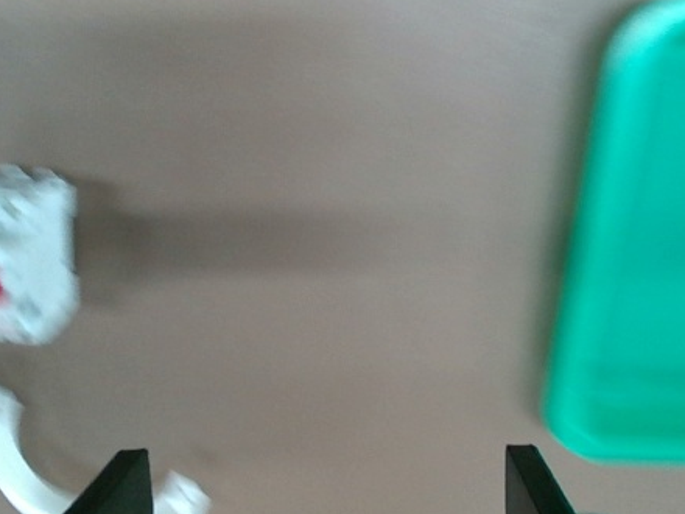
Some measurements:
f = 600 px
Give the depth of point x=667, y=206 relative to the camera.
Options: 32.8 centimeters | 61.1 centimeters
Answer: 32.8 centimeters
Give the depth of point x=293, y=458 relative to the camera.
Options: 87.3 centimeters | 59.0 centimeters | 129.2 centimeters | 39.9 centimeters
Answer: 39.9 centimeters
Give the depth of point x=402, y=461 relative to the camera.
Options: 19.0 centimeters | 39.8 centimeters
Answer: 39.8 centimeters
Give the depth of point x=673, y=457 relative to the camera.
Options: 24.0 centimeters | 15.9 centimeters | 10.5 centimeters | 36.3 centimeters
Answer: 36.3 centimeters
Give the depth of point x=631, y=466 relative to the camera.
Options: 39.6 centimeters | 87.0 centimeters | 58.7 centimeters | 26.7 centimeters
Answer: 39.6 centimeters
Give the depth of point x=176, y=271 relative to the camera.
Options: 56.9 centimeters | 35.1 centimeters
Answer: 35.1 centimeters
